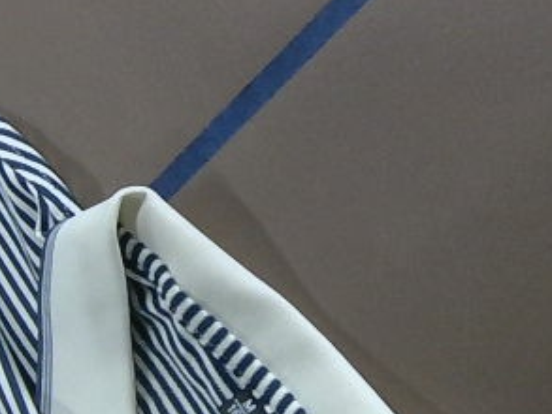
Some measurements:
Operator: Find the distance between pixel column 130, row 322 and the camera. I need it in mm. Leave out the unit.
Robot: 337
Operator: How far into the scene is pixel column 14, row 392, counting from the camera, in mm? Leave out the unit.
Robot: 352
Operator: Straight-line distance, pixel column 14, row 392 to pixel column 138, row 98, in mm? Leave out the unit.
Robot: 126
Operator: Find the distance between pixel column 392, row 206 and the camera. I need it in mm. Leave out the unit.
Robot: 290
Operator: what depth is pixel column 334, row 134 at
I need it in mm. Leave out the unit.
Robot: 298
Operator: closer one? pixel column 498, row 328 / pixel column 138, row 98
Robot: pixel column 498, row 328
